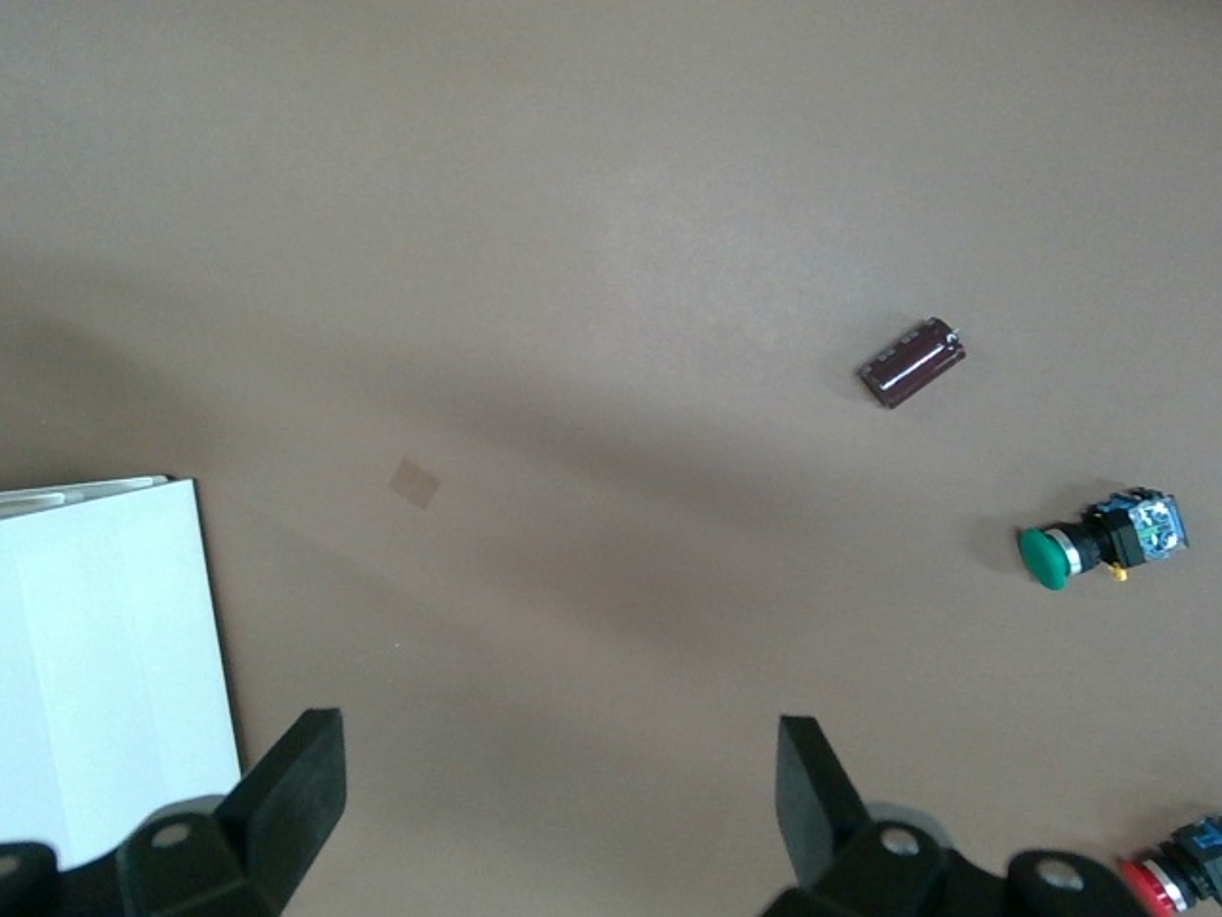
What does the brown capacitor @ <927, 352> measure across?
3 cm

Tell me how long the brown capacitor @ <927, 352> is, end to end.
5 cm

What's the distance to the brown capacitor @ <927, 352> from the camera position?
42 cm

